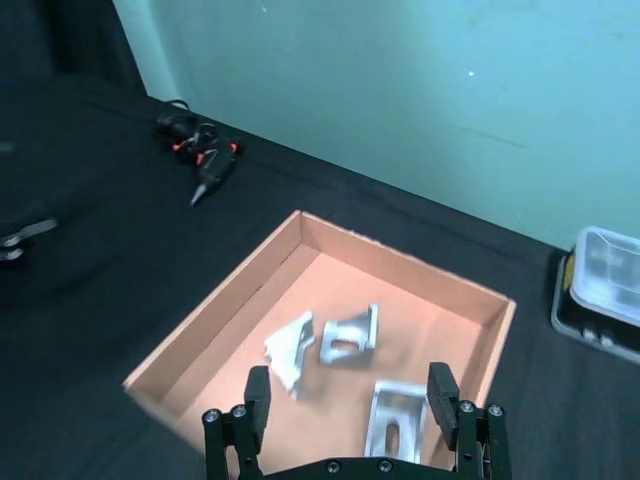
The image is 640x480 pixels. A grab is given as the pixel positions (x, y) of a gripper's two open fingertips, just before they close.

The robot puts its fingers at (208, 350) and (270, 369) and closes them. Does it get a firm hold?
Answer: No

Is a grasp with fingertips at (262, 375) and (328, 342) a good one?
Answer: Yes

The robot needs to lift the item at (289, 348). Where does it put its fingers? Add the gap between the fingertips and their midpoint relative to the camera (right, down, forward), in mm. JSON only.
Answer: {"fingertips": [[255, 352], [319, 365]], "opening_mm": 50, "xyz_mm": [-24, 89, 296]}

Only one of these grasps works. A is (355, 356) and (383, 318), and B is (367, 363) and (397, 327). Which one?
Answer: A

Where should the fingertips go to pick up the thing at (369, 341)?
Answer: [[341, 341], [392, 317]]

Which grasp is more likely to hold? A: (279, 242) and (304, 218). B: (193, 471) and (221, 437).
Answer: B

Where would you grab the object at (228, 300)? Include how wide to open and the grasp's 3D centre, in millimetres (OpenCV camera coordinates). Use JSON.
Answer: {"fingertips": [[205, 294], [255, 320]], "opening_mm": 51, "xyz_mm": [-74, 55, 326]}

